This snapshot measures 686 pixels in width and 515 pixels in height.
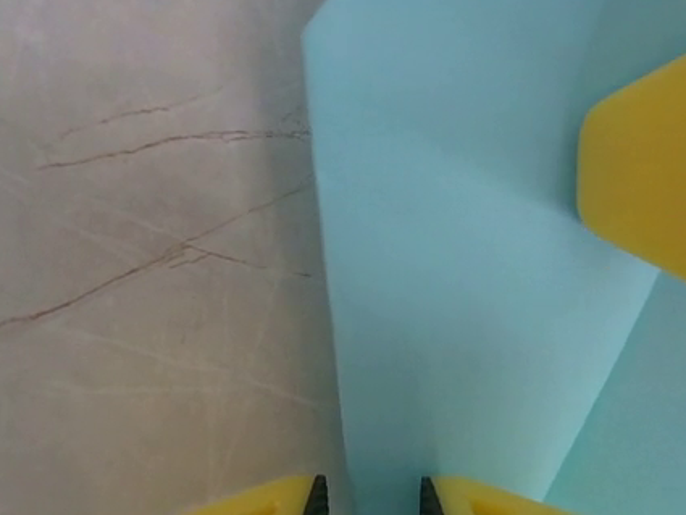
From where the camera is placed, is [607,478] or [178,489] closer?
[178,489]

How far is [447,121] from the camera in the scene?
0.10 meters

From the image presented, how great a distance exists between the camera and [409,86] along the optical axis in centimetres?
9.3

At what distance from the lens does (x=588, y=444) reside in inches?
4.45

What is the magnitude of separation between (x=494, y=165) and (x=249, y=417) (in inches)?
2.12

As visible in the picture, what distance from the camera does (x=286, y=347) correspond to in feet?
0.32

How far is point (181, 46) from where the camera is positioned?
0.09 meters

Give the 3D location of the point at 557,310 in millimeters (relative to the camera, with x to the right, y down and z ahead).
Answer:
(36, 9, 104)

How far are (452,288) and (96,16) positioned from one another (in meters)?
0.06

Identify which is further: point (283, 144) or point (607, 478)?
point (607, 478)

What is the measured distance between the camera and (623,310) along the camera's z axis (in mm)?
108

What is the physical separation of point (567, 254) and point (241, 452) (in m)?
0.06

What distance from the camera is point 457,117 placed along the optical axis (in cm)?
9.5

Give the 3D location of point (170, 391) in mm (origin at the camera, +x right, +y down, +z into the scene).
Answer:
(-25, 19, 92)

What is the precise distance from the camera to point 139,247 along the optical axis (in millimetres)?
88

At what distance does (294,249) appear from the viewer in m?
0.10

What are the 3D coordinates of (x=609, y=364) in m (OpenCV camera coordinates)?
(0.047, 0.019, 0.110)

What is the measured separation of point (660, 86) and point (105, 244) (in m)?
0.07

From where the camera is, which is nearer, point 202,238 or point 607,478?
point 202,238

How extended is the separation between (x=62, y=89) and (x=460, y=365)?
0.07m
